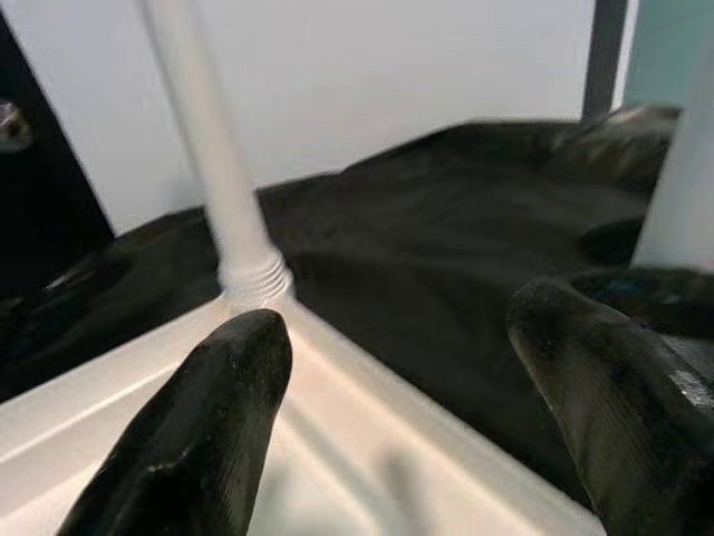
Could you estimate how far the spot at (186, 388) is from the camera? I'd estimate 67 millimeters.
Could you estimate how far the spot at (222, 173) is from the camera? I'd estimate 313 millimeters.
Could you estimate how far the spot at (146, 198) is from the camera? I'd estimate 514 millimeters.
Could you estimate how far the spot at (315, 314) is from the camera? I'd estimate 358 millimeters.
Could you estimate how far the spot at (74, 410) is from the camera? I'd estimate 285 millimeters.
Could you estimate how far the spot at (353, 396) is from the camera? I'd estimate 269 millimeters.
